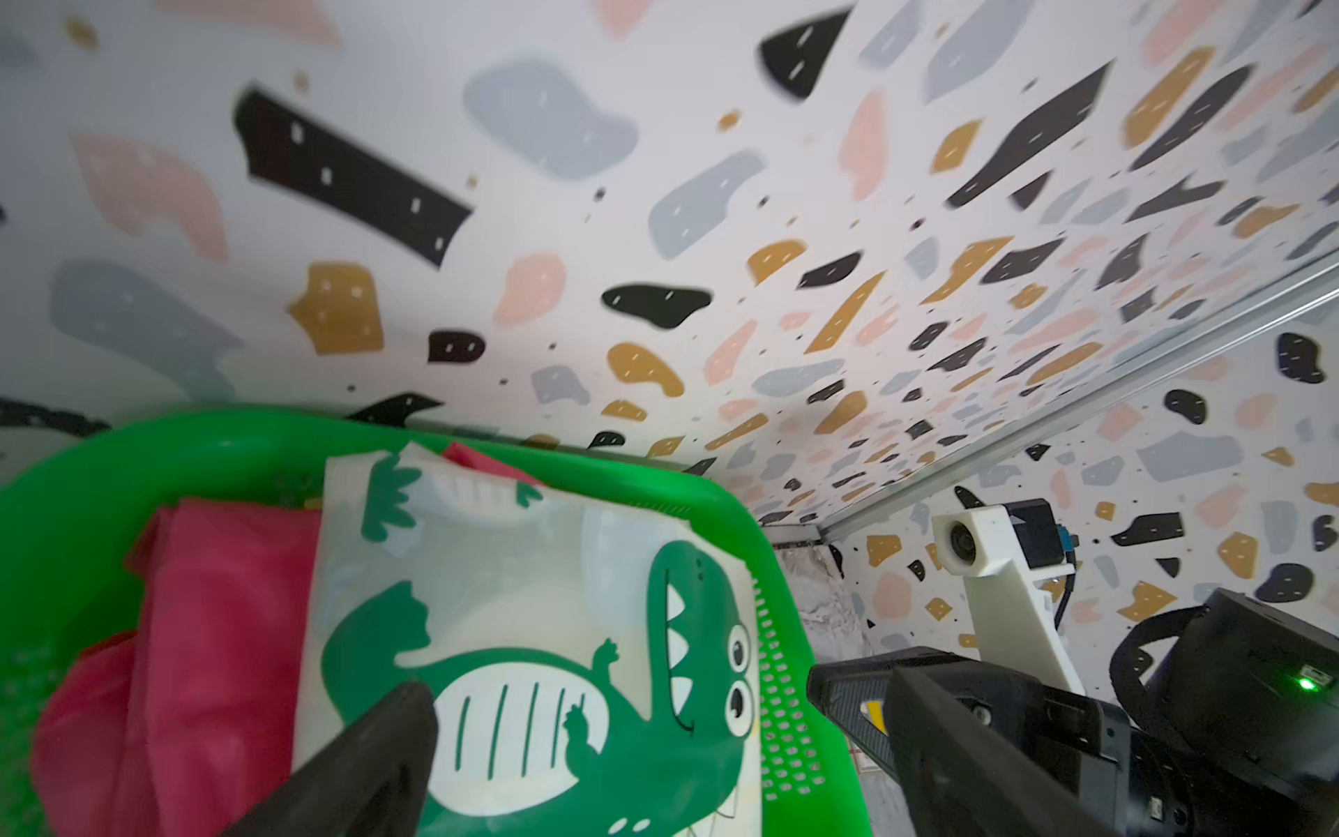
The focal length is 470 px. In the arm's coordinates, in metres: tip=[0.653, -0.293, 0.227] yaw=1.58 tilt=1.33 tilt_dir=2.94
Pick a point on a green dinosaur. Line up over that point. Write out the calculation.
Green dinosaur: pixel (551, 757)
Spot straight below the gripper: (461, 779)
Gap right in the image ≈ 0.030 m
Gap up in the image ≈ 0.010 m
Image right, in the arm's axes = (cos(yaw), sin(yaw)) = (cos(1.58), sin(1.58)) = (-0.009, 1.000)
Image up, in the arm's axes = (-sin(yaw), cos(yaw)) = (-1.000, -0.009)
Move = gap right × image right + gap up × image up = 0.030 × (-0.009, 1.000) + 0.010 × (-1.000, -0.009) = (-0.010, 0.030) m
Target = tip + move = (0.653, -0.293) + (-0.010, 0.030) = (0.643, -0.263) m
Distance to move = √((-0.010)² + 0.030²) = 0.032 m
Lined up already (within 0.02 m)? 0.032 ≥ 0.02, so no
